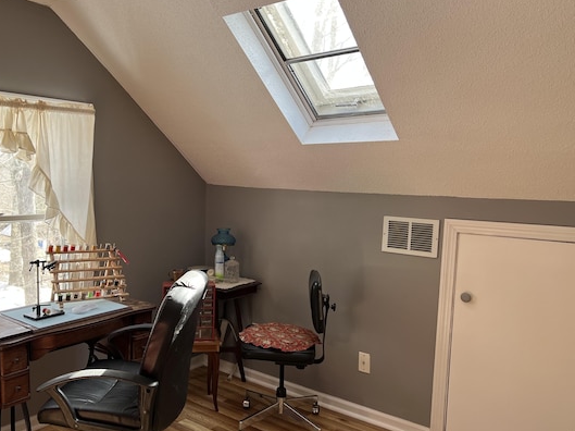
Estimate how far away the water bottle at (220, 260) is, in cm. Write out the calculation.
Edge pixels: (219, 244), (219, 279)
True size ≈ 23.1 cm
Size in the image = 279 - 244 = 35 px
Focal length ≈ 550 px
Depth = focal length * true size / size in the image = 550 * 23.1 / 35 = 363.0 cm
